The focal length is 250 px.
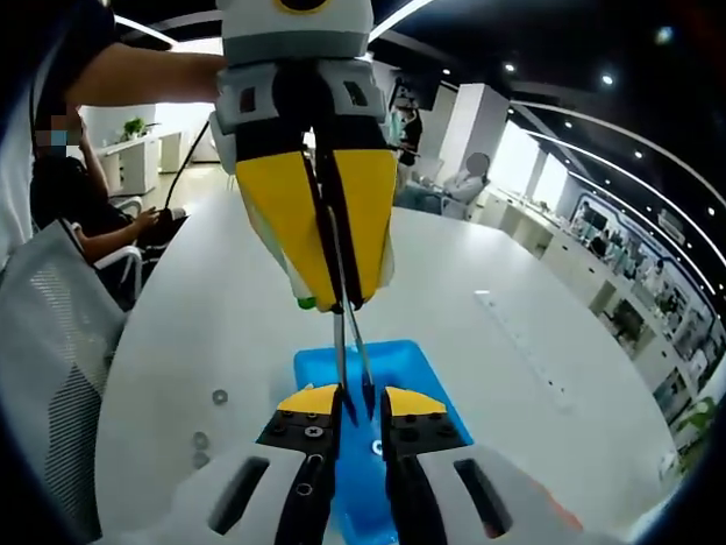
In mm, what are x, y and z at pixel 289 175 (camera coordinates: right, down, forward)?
(-21, -28, 66)

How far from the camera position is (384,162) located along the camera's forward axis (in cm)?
7.4

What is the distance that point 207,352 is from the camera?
0.214 m

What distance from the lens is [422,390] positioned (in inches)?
8.33

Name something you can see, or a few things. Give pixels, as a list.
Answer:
- tweezers (339,354)

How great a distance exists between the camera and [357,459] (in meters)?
0.167

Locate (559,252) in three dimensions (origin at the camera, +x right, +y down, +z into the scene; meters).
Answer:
(1.966, -0.215, 1.894)

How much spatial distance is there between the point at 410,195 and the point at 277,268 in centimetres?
217.8

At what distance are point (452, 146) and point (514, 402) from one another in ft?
14.064

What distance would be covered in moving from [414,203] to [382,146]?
2.343 m

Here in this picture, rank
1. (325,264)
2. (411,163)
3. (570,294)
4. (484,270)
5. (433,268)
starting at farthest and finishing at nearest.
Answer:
(411,163) → (570,294) → (484,270) → (433,268) → (325,264)

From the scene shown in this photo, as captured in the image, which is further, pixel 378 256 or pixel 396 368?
pixel 396 368

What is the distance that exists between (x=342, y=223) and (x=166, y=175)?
13.680 ft

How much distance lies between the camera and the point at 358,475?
154 mm

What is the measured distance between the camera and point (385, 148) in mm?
77

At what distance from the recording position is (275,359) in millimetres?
236

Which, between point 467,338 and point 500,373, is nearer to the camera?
point 500,373

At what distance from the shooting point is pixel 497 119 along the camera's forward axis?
3163 mm
